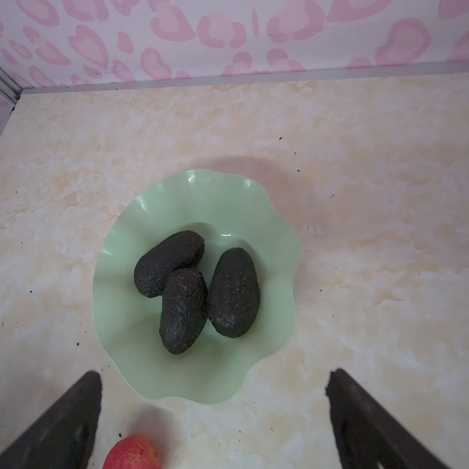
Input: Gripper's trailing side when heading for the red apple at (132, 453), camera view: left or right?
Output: right
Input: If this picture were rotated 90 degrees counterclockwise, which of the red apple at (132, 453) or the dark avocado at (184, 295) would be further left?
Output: the dark avocado
